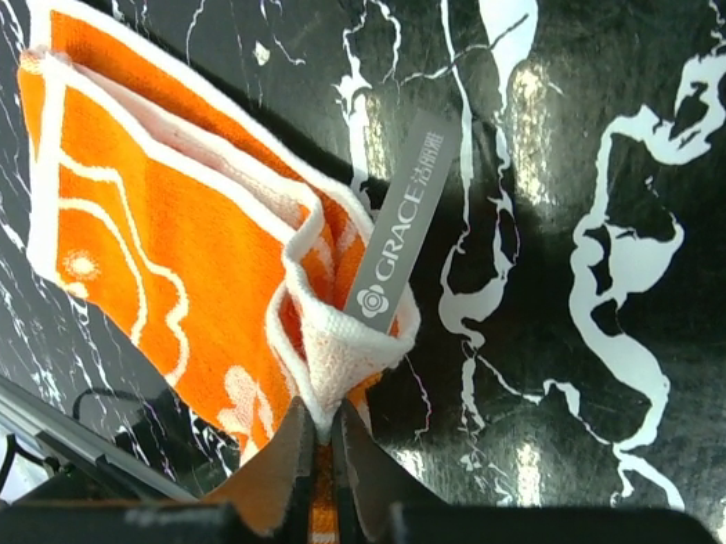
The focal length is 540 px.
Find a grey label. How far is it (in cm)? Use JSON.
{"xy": [430, 144], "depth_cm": 14.0}
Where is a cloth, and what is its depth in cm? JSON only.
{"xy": [176, 218], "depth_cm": 20.6}
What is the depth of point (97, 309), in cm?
34.0
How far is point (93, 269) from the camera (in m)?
0.261
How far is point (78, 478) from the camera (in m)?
0.495
